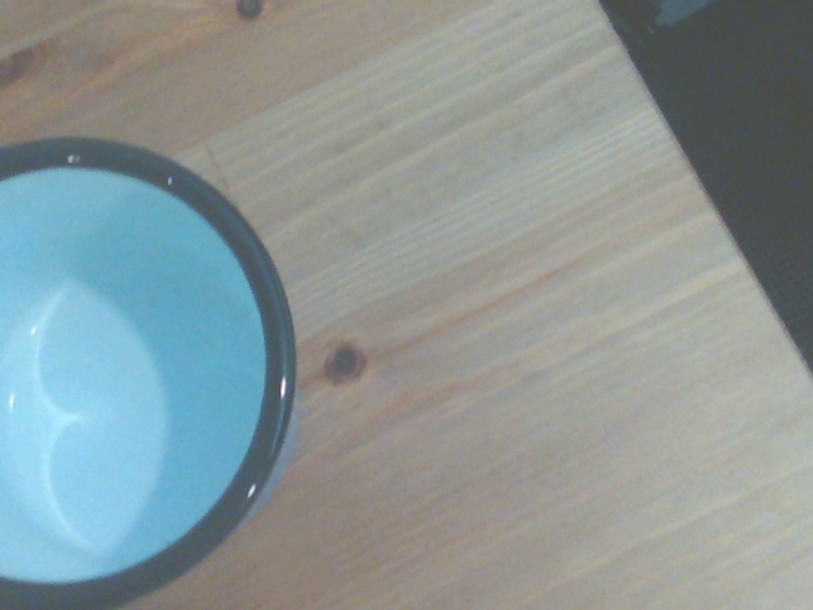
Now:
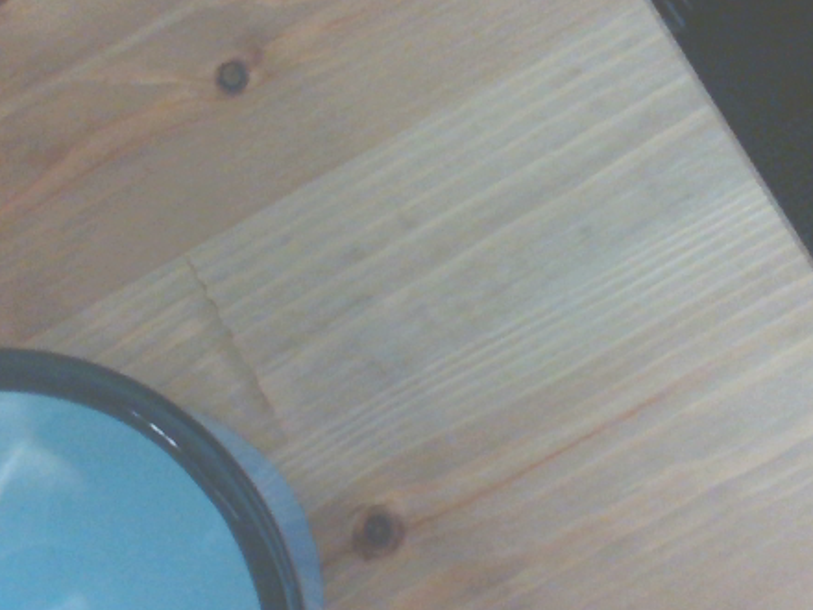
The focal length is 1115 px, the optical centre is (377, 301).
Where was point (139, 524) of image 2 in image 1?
[172, 280]
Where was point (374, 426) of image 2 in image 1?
[346, 279]
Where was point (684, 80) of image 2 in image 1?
[600, 24]
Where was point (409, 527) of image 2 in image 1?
[370, 360]
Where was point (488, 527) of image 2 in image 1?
[432, 360]
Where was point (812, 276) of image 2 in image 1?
[689, 177]
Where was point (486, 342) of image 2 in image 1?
[438, 219]
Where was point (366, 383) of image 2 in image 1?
[342, 246]
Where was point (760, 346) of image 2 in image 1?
[649, 230]
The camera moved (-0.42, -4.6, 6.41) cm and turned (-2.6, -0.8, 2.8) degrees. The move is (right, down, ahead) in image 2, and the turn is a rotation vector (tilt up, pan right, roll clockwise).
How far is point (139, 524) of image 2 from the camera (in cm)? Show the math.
Match in image 1: (172, 280)
Lens distortion: small
With the camera's turn undone = (172, 280) rotated by (2.6, 0.8, -2.8) degrees = (186, 239)
Parallax in y = 239 − 524 = -285 px
Pixels from centre = 239 − 301 = -62 px
Depth = (focal length × move down − pixels from centre × move ahead) / parallax = (1115 × (-4.6) − (-62) × 6.41) / (-285) = (-5129 − (-397.42)) / (-285) = -4731.58 / (-285) = 16.6 cm
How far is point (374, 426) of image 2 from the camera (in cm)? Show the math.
Match in image 1: (346, 279)
Lens distortion: small
With the camera's turn undone = (346, 279) rotated by (2.6, 0.8, -2.8) degrees = (359, 230)
Parallax in y = 230 − 426 = -196 px
Pixels from centre = 230 − 301 = -71 px
Depth = (focal length × move down − pixels from centre × move ahead) / parallax = (1115 × (-4.6) − (-71) × 6.41) / (-196) = (-5129 − (-455.11)) / (-196) = -4673.89 / (-196) = 23.8 cm
